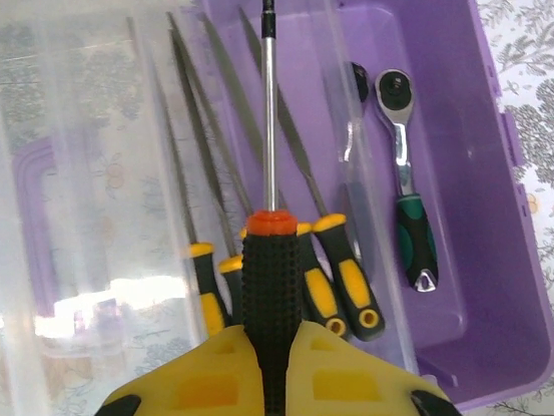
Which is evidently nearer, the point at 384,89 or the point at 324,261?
the point at 324,261

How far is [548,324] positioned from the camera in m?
0.210

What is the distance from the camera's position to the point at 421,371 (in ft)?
0.794

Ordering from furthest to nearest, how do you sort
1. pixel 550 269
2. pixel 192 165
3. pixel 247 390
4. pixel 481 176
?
pixel 550 269 > pixel 192 165 > pixel 481 176 > pixel 247 390

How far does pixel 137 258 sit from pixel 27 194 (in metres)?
0.080

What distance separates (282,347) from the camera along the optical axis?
0.277 ft

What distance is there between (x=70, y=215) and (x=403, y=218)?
0.718 ft

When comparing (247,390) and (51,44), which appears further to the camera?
(51,44)

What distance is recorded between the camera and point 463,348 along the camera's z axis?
0.853ft

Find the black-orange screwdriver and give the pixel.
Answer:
[268,266]

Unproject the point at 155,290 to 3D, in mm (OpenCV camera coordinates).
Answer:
(-79, 53, 251)

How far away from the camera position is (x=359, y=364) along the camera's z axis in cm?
7.3

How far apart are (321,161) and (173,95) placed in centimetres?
11.0

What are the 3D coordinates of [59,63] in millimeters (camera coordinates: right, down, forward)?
(-144, -96, 253)

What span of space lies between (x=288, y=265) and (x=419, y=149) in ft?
0.744

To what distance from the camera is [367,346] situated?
18.4 cm

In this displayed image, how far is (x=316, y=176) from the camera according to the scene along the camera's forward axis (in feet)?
0.891

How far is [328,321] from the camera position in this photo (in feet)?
0.578
